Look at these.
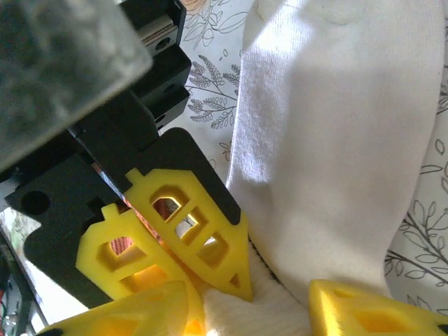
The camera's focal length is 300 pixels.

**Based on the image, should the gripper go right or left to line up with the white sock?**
right

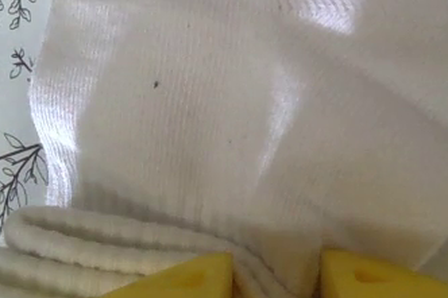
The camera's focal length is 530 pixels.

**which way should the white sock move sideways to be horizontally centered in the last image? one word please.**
left

